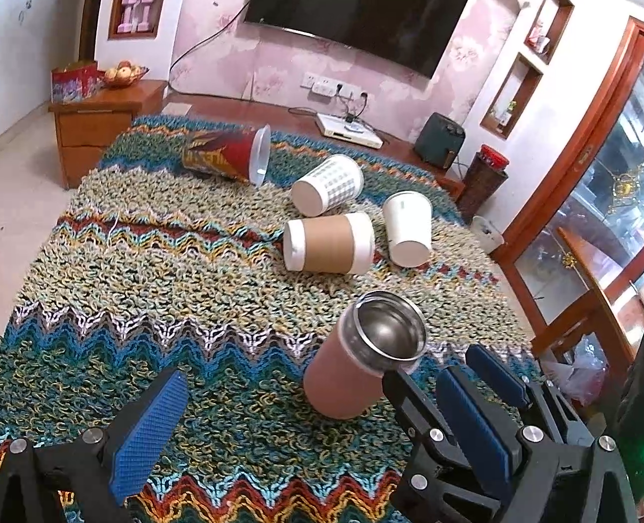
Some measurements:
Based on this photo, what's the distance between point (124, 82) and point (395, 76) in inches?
56.4
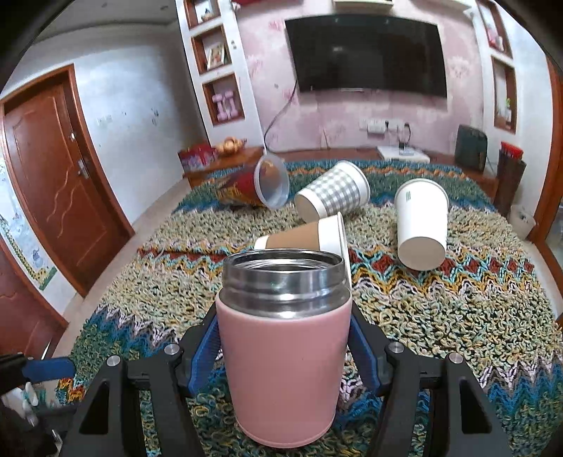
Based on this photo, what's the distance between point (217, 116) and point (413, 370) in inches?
71.9
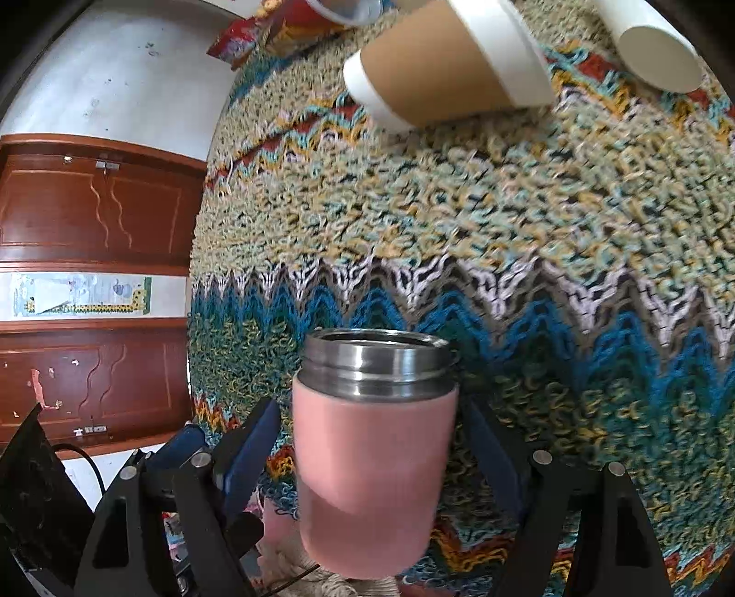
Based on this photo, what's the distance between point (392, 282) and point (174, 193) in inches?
87.4
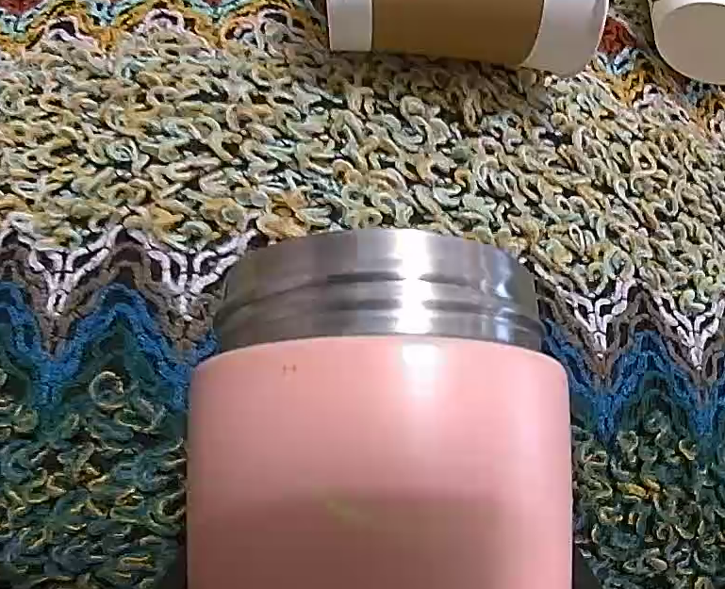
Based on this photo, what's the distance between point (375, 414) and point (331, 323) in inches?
0.6
